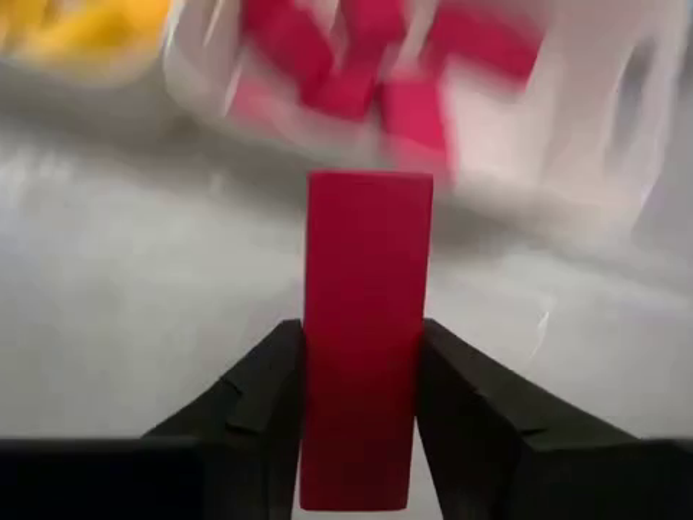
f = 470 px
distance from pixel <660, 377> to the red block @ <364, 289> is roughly 9.8 inches
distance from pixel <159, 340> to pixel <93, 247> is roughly 2.3 inches
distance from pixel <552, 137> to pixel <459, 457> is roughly 9.1 inches
